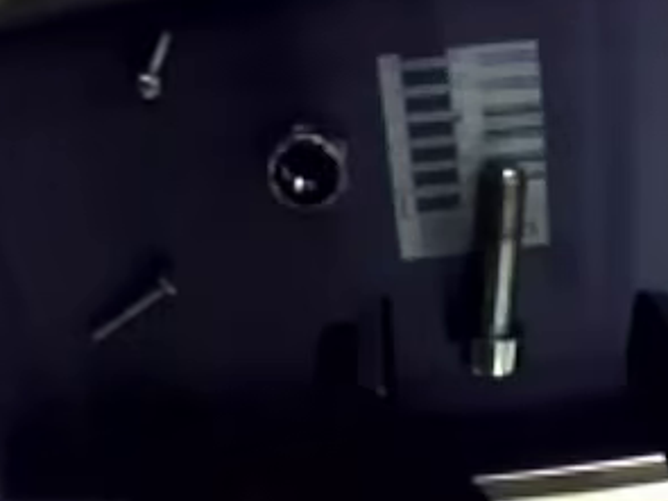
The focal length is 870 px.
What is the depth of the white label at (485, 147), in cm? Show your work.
Actual span ≈ 3.6 cm
Edge pixels: (387, 159), (545, 140)
Span in the image = √((545 − 387)² + (159 − 140)²) = 159 px
Distance = focal length × actual span / span in the image = 870 × 3.6 / 159 = 19.7 cm
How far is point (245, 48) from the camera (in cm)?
18.9
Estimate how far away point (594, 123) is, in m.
0.19
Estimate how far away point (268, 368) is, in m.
0.22
